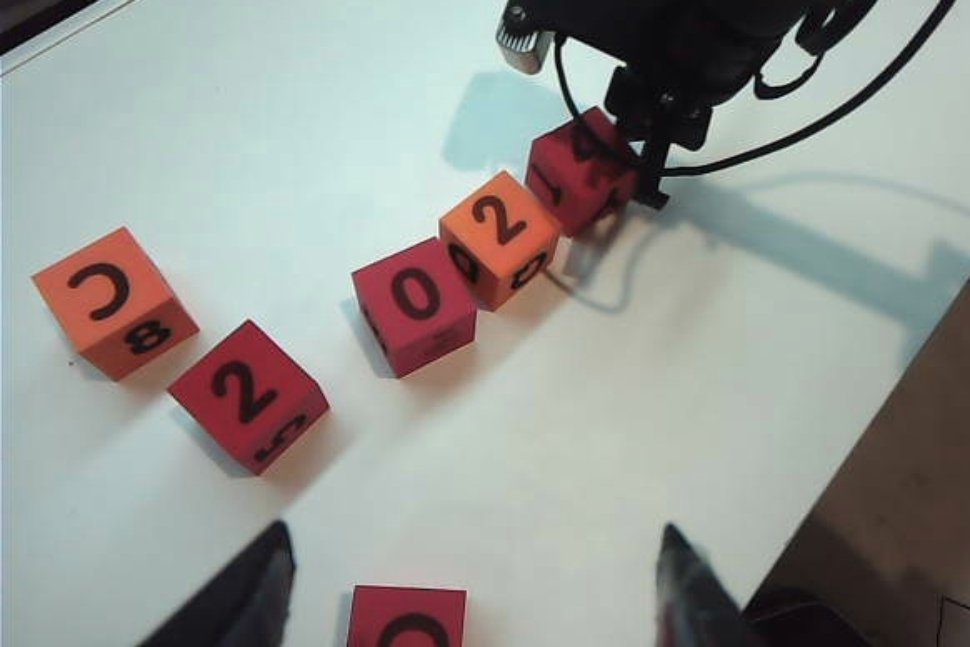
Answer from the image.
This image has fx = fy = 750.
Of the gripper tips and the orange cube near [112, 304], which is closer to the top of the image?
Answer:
The orange cube near [112, 304] is nearer the top of the image than the gripper tips.
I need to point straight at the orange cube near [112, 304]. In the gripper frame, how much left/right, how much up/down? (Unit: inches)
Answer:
You'd move 8 in left and 5 in down.
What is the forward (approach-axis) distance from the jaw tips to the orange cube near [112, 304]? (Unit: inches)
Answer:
10 in in the pointing direction.
